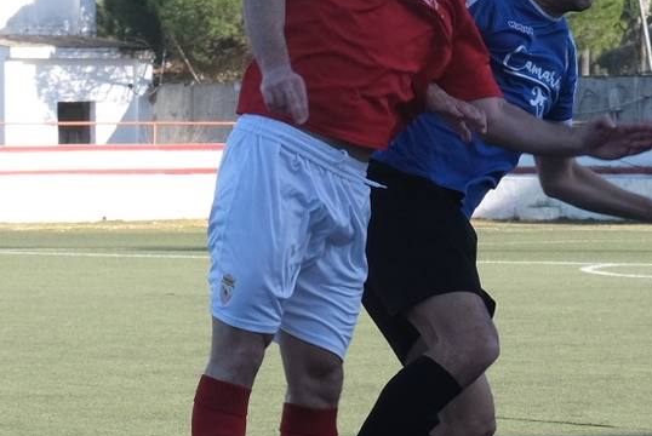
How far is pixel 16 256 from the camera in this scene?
1109 inches

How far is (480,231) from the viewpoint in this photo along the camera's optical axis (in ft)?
116

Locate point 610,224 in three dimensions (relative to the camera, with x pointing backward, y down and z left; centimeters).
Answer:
(-3793, 10, -452)

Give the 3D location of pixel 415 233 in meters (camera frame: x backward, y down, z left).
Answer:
(-6.63, 0.04, -0.25)

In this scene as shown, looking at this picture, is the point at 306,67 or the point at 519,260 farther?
the point at 519,260

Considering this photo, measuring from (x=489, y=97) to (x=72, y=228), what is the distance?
32492 mm

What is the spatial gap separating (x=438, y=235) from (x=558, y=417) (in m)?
4.56

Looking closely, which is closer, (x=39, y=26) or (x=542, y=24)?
(x=542, y=24)

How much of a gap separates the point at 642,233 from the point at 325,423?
95.3 feet

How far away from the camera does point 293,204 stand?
5809 mm

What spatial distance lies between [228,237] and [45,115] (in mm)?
58304

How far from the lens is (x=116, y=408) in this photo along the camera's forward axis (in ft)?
37.4

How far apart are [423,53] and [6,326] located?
11116mm

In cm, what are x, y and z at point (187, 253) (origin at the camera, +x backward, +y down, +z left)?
(-2883, 43, 166)

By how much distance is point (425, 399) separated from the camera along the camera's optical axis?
6.54 metres

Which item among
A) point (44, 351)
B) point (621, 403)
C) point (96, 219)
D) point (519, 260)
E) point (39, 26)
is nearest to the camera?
point (621, 403)

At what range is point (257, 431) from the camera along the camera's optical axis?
10635 millimetres

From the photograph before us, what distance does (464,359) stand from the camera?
651 centimetres

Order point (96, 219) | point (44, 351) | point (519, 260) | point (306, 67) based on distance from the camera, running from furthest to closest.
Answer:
point (96, 219), point (519, 260), point (44, 351), point (306, 67)

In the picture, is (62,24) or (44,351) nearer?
(44,351)

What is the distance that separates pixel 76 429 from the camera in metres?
10.5

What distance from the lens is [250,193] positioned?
5.77m

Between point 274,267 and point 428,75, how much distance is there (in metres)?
0.76
